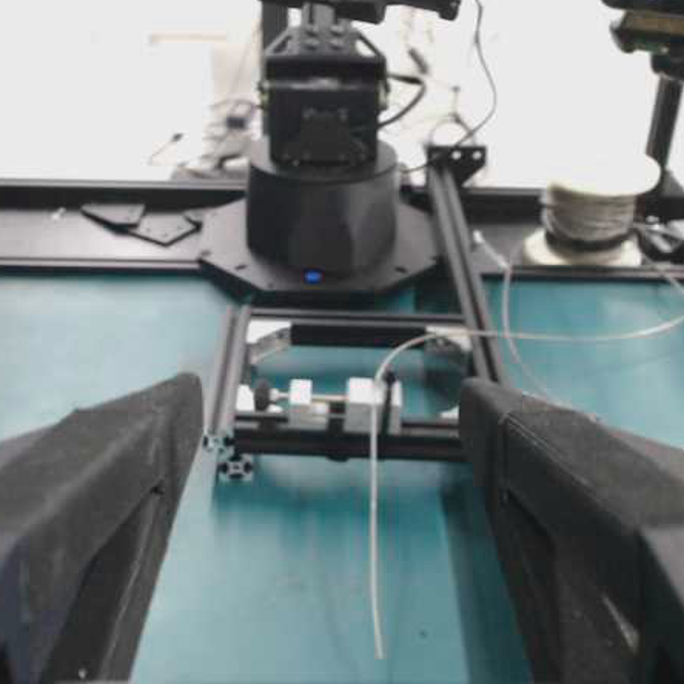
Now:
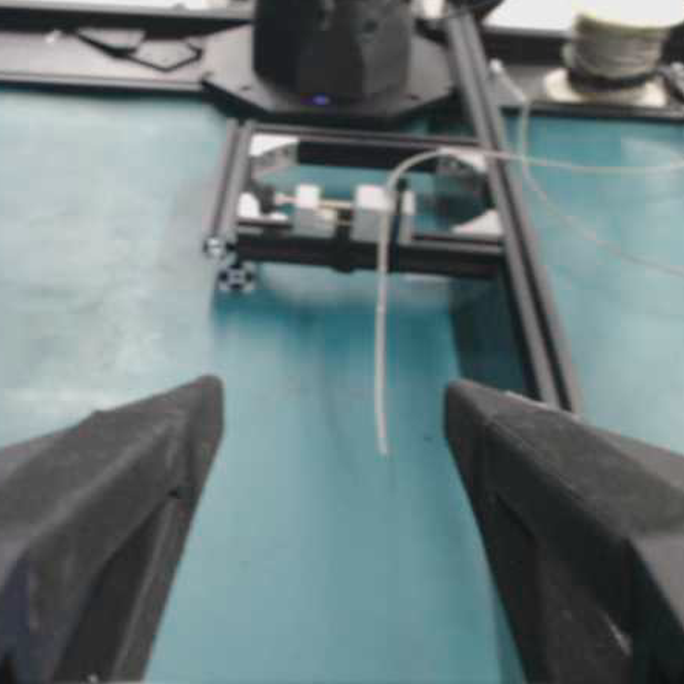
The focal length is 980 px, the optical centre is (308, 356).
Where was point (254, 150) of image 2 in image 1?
[251, 336]
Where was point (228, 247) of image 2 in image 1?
[227, 441]
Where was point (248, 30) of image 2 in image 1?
[243, 202]
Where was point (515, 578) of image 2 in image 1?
on the gripper
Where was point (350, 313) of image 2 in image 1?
[346, 506]
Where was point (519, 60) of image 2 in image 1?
[501, 220]
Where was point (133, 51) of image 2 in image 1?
[134, 226]
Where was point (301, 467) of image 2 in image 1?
[301, 672]
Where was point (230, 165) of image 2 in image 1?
[228, 350]
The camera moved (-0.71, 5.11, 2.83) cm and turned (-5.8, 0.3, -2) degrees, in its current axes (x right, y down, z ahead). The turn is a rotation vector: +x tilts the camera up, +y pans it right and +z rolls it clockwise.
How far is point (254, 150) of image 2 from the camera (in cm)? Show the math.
In image 1: (251, 336)
Lens distortion: small
With the camera's turn undone = (251, 336) rotated by (5.8, -0.3, 2) degrees = (248, 234)
Parallax in y = 234 - 150 = 84 px
Pixels from centre = 234 - 356 = -122 px
Depth = (focal length * move down - pixels from centre * move ahead) / parallax = (980 * 5.11 - (-122) * 2.83) / 84 = (5007.8 - (-345.26)) / 84 = 5353.06 / 84 = 63.7 cm
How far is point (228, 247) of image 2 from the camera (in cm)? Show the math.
In image 1: (227, 441)
Lens distortion: small
With the camera's turn undone = (227, 441) rotated by (5.8, -0.3, 2) degrees = (221, 339)
Parallax in y = 339 - 247 = 92 px
Pixels from centre = 339 - 356 = -17 px
Depth = (focal length * move down - pixels from centre * move ahead) / parallax = (980 * 5.11 - (-17) * 2.83) / 92 = (5007.8 - (-48.11)) / 92 = 5055.91 / 92 = 55.0 cm
